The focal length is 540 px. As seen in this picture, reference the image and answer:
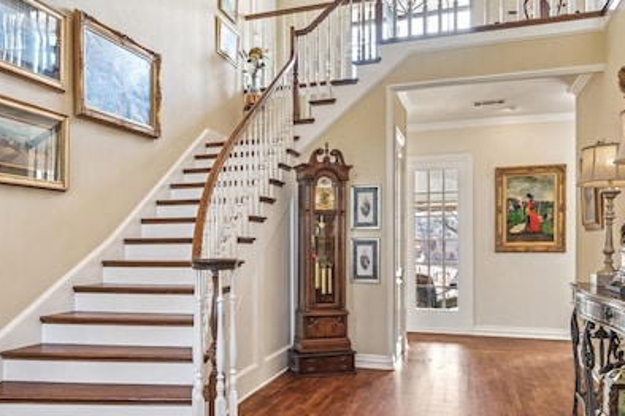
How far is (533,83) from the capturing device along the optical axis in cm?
561

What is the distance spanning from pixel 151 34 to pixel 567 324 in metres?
5.98

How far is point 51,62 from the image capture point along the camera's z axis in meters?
3.66

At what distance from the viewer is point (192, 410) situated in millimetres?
2635

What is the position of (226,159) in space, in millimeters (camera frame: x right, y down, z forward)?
(-601, -328, 3740)

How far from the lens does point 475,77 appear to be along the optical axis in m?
5.15

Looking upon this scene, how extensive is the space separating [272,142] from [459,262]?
12.0 ft

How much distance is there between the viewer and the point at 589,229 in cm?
483

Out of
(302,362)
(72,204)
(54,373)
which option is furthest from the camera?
(302,362)

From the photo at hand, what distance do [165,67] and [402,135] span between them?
105 inches

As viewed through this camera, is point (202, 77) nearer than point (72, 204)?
No

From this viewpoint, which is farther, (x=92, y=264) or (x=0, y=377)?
(x=92, y=264)

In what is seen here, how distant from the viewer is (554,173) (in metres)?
7.25

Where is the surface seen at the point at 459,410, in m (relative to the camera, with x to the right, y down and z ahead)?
(1.04, 1.45, 3.84)

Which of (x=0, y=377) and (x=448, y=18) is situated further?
(x=448, y=18)

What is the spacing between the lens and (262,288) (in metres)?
4.52

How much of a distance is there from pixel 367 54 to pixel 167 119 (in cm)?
225

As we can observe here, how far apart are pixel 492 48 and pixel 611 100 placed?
1152 mm

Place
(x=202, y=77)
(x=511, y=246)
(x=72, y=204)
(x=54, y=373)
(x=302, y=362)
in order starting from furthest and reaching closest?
(x=511, y=246) > (x=202, y=77) > (x=302, y=362) > (x=72, y=204) > (x=54, y=373)

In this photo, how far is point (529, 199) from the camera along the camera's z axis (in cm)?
730

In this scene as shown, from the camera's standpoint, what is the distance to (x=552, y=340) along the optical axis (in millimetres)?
6894

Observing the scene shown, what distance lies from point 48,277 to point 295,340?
2.28 meters

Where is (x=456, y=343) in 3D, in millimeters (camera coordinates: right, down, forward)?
(1739, 1661, 6611)
